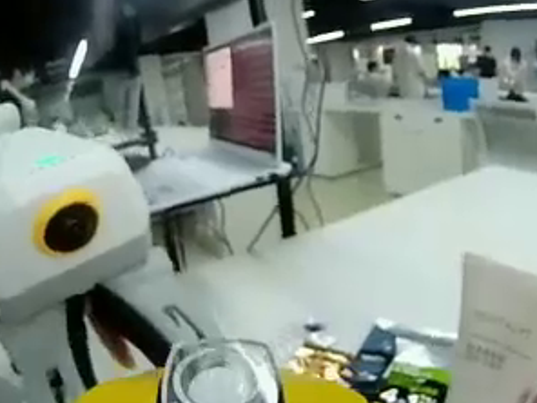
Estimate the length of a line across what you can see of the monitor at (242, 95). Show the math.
Real size ≈ 21.7 cm
Edge pixels: (237, 39), (247, 148)
Apparent size = sqrt((247 - 237)^2 + (148 - 39)^2) = 109 px
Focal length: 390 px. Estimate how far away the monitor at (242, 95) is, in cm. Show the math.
Distance = focal length * real size / apparent size = 390 * 21.7 / 109 = 77.6 cm
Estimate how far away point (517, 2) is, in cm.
332.3
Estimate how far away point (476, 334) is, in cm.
15.1
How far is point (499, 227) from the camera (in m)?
0.57
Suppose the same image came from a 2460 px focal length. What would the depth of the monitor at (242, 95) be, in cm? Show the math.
Distance = focal length * real size / apparent size = 2460 * 21.7 / 109 = 489.7 cm
